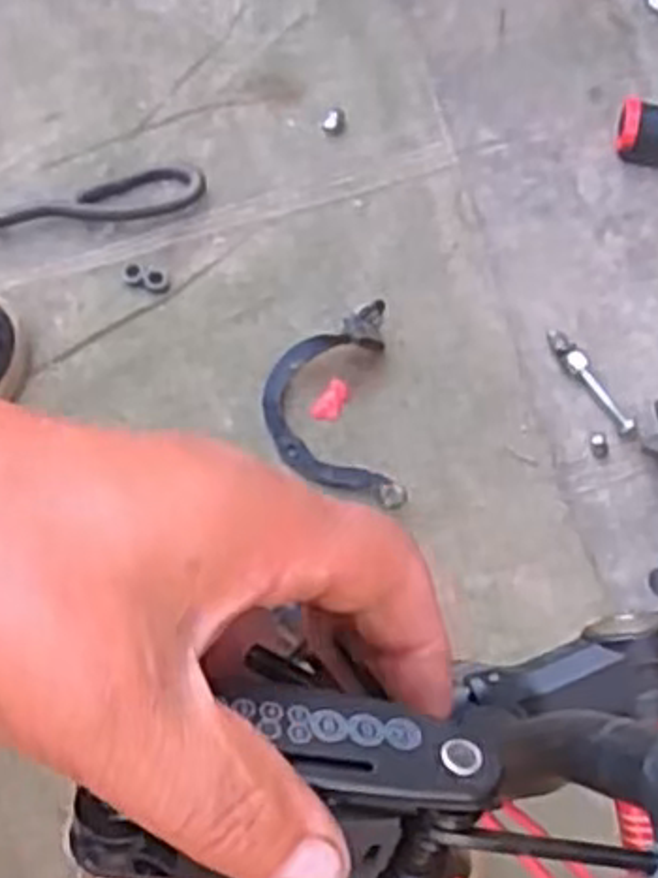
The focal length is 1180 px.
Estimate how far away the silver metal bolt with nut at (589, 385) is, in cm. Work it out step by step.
Endpoints: (549, 334), (637, 438)
Actual span ≈ 8.5 cm
Apparent span = √((637 - 549)² + (438 - 334)²) = 136 px
Distance = focal length × actual span / apparent span = 1180 × 8.5 / 136 = 73.8 cm
